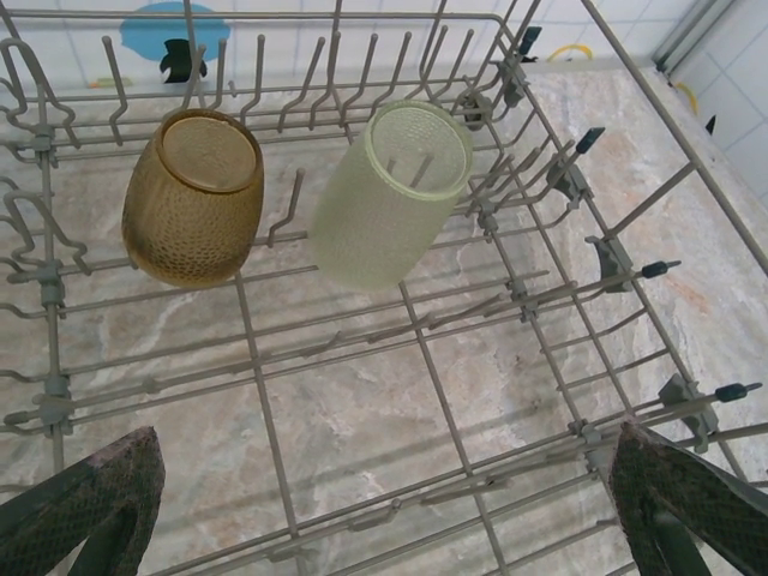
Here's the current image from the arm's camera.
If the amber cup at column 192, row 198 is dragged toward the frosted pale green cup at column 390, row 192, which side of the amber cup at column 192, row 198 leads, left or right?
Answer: right
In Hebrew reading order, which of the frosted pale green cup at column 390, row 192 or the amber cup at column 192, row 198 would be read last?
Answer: the amber cup
